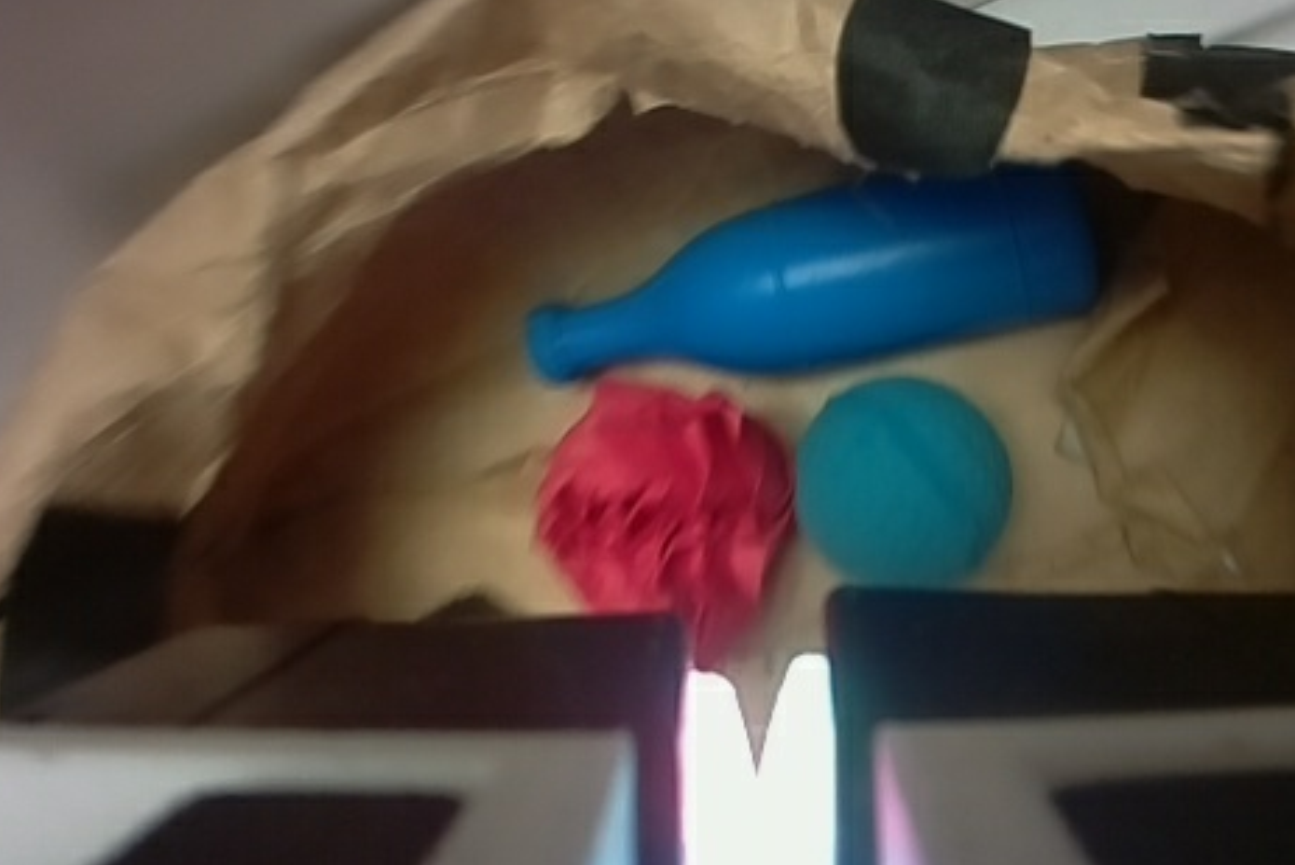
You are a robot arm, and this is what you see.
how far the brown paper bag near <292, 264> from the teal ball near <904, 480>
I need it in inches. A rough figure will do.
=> 4 in
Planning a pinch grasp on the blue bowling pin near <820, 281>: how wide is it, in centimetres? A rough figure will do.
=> 3 cm
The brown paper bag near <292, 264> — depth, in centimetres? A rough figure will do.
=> 12 cm
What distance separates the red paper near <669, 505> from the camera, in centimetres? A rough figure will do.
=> 17 cm
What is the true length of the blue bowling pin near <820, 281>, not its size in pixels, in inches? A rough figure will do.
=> 4 in
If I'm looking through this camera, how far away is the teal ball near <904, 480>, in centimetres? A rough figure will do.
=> 16 cm
